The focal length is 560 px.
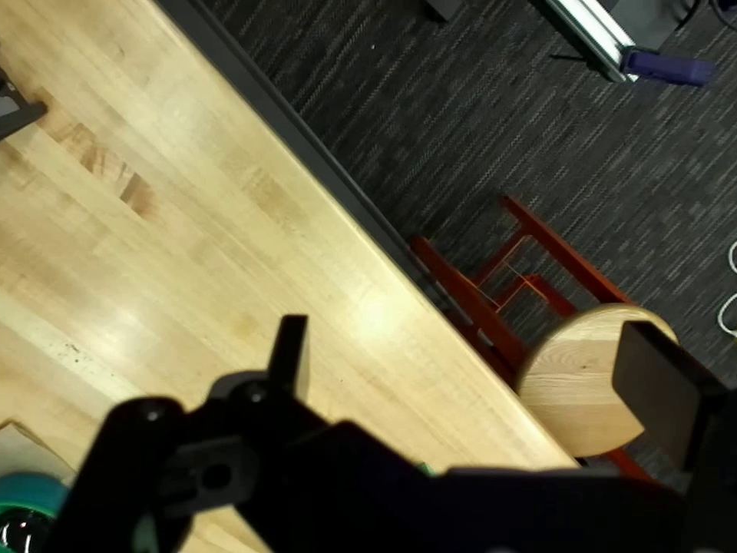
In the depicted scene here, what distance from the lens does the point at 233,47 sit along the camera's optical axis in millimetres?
1312

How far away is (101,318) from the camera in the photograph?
0.502m

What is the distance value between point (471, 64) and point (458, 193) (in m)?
0.332

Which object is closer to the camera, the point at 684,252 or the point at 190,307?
the point at 190,307

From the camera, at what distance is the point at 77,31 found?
0.417 m

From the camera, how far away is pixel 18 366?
505 millimetres

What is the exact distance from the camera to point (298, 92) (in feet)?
4.553

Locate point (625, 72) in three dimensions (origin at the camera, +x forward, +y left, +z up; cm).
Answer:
(58.2, -26.4, 21.0)

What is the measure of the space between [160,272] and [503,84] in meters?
1.215

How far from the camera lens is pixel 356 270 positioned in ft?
1.732

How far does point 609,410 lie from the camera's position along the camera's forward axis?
3.501 feet

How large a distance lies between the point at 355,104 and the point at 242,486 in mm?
1390

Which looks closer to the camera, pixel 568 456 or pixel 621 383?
pixel 621 383

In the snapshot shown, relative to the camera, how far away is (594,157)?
159.6 centimetres

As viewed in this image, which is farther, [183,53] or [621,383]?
[183,53]

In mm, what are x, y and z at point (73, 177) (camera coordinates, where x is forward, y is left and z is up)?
(454, 239, 81)

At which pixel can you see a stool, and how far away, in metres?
(583,377), 1.027 metres

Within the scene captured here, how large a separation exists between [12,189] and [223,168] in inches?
6.55
